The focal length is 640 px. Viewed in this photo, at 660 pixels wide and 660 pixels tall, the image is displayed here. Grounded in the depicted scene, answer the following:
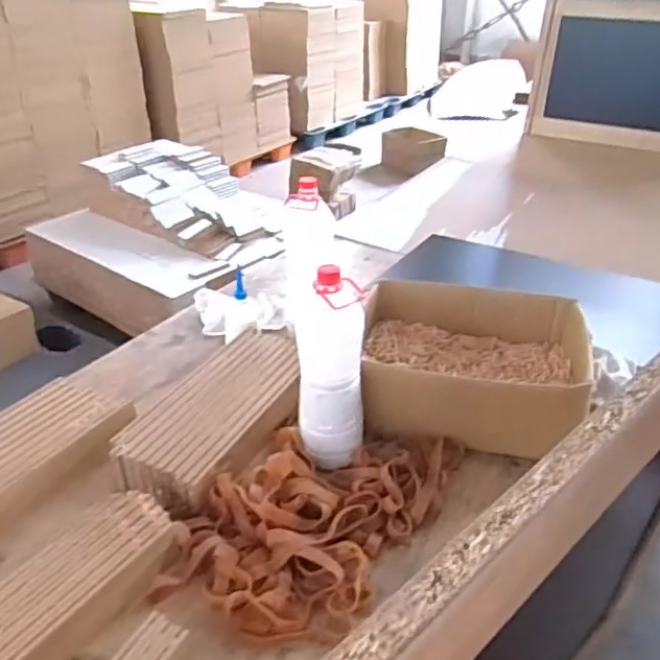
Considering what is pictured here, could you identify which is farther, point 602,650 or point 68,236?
point 68,236

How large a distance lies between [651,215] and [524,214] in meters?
0.331

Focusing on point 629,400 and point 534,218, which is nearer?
point 629,400

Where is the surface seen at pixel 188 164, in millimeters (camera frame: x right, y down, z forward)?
(-591, -691, 2674)

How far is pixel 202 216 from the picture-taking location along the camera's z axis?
97.56 inches

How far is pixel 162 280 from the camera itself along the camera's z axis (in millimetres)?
2295

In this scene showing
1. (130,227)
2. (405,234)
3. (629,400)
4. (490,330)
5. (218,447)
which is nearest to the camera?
(629,400)

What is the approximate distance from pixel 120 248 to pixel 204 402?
164.8 cm

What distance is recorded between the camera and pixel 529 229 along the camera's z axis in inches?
73.89

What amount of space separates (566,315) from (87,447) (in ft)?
2.440

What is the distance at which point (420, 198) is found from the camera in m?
1.716

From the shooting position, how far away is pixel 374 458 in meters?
0.881

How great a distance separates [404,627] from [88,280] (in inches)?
97.92

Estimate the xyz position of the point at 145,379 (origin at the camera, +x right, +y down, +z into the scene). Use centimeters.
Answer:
(-31.3, 8.4, 108.6)

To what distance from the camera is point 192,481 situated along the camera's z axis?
0.822 meters

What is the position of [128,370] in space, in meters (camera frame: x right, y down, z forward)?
(-0.344, 0.069, 1.096)

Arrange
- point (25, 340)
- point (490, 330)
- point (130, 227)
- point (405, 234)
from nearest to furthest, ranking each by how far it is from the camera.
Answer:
point (490, 330) → point (405, 234) → point (25, 340) → point (130, 227)

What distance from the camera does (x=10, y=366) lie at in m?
2.130

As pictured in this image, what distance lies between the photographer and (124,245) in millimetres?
2423

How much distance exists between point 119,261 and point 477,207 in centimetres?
139.7

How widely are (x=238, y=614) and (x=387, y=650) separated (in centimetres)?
56.1

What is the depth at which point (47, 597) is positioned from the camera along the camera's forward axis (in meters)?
0.670

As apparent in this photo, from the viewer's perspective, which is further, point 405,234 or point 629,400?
point 405,234
